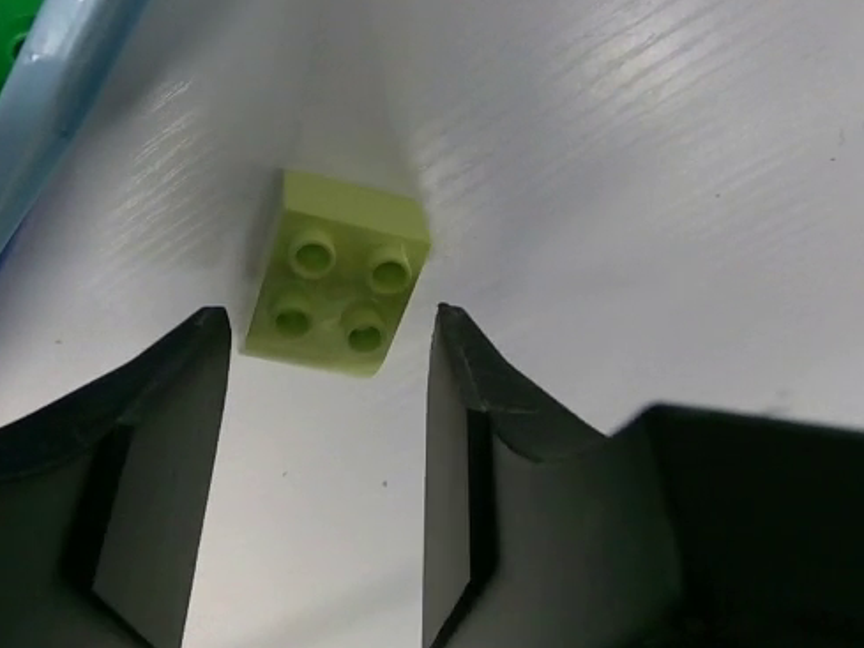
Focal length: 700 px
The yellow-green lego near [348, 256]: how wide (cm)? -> 3.2 cm
